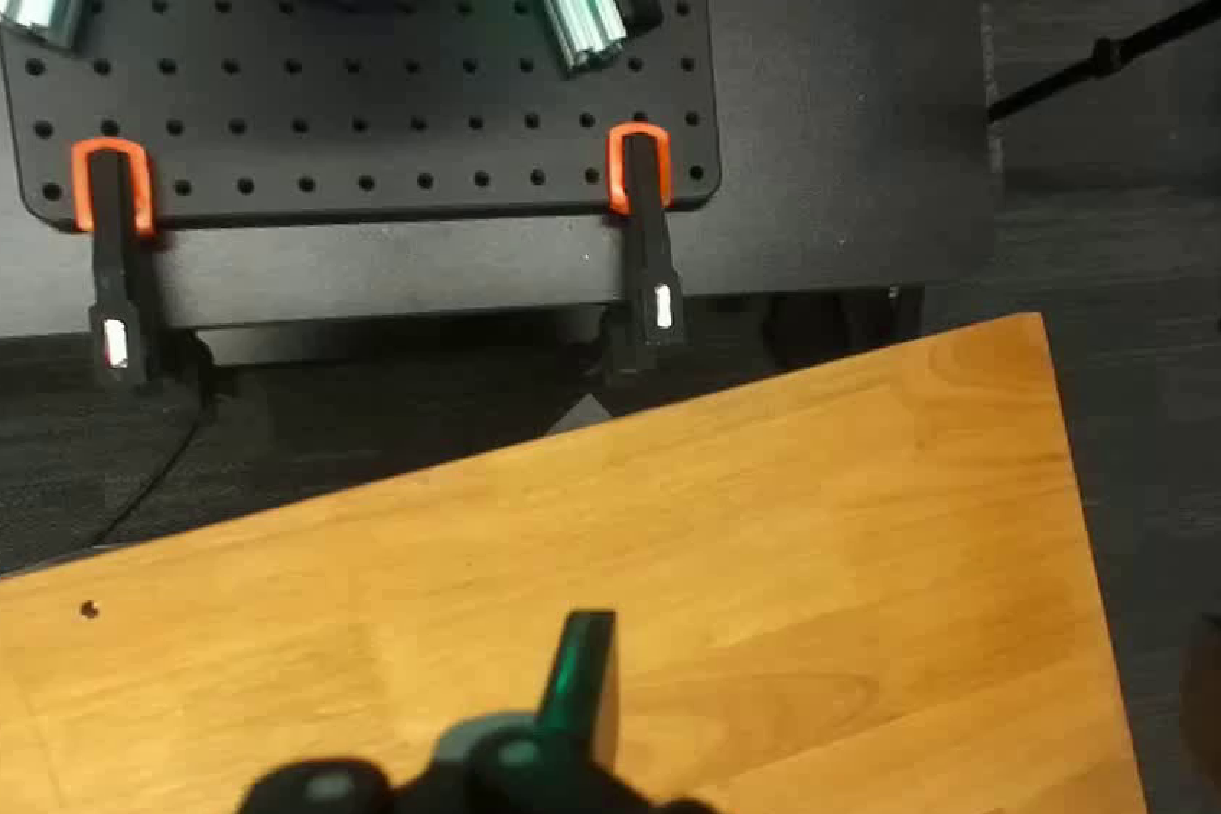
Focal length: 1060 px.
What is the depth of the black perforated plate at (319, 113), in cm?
45.7
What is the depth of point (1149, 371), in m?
1.533
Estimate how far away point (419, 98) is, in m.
0.478
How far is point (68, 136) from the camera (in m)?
0.444
